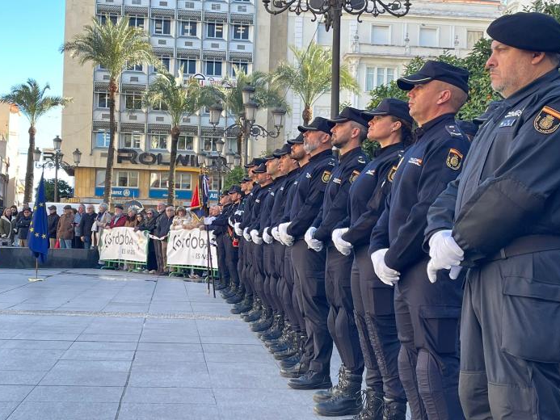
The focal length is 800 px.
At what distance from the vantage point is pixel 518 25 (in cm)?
355

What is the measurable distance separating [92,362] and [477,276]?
5304 millimetres

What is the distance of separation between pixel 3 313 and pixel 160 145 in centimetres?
5654

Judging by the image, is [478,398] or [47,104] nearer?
[478,398]

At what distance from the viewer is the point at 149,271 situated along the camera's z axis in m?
23.5

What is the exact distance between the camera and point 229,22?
6782 centimetres

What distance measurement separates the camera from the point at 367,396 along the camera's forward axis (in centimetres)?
564

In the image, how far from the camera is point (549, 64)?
3.57 m

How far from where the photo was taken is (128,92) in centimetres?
6663

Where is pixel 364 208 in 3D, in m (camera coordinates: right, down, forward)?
(0.61, -0.01, 5.79)

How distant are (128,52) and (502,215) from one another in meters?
46.0

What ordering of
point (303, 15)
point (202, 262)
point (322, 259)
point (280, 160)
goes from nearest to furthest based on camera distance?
point (322, 259)
point (280, 160)
point (202, 262)
point (303, 15)

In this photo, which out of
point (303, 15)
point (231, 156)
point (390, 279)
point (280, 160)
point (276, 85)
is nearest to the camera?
point (390, 279)

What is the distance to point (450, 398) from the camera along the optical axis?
4222mm

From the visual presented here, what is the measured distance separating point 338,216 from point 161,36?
2488 inches

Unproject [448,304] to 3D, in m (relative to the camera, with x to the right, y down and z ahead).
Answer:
(0.93, 0.52, 4.41)

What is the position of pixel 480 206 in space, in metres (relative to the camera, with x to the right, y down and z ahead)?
(0.83, -0.02, 3.31)

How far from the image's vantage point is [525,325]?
316cm

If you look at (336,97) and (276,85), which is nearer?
(336,97)

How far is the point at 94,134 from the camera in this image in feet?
217

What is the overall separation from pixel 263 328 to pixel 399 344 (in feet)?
17.6

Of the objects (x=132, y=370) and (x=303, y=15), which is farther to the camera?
(x=303, y=15)

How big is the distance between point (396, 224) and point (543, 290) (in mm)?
1641
